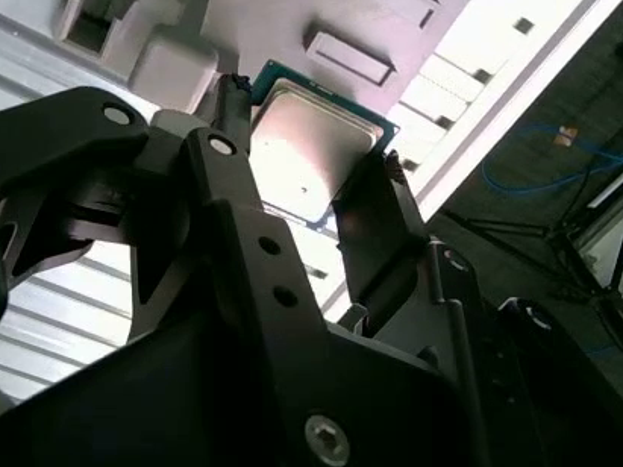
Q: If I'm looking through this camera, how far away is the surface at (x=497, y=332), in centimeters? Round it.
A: 10 centimeters from the camera.
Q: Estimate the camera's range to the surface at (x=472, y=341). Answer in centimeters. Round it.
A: Roughly 10 centimeters.
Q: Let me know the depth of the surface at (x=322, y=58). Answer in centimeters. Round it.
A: 36 centimeters from the camera.
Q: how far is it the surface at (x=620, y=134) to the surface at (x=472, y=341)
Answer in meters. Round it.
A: About 1.53 meters apart.
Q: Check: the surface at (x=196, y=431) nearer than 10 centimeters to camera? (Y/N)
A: Y
